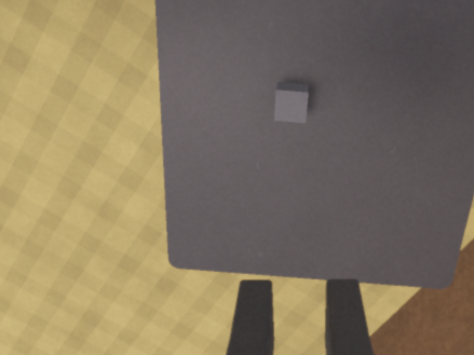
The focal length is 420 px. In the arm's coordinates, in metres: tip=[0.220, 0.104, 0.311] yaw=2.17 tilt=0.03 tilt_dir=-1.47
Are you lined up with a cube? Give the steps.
Cube: at (290, 101)
Going straight down, the gripper lands at: (305, 105)
Error right in the image ≈ -0.011 m
Error up in the image ≈ 0.003 m
Image right, in the arm's axes = (cos(yaw), sin(yaw)) = (cos(2.17), sin(2.17)) = (-0.564, 0.826)
Image up, in the arm's axes = (-sin(yaw), cos(yaw)) = (-0.826, -0.564)
Move = error right × image right + error up × image up = -0.011 × (-0.564, 0.826) + 0.003 × (-0.826, -0.564) = (0.004, -0.011) m
Goal = tip + move = (0.220, 0.104) + (0.004, -0.011) = (0.224, 0.093) m
Distance to move = √(0.004² + (-0.011)²) = 0.012 m
Lined up (within 0.02 m)? 0.012 < 0.02, so yes
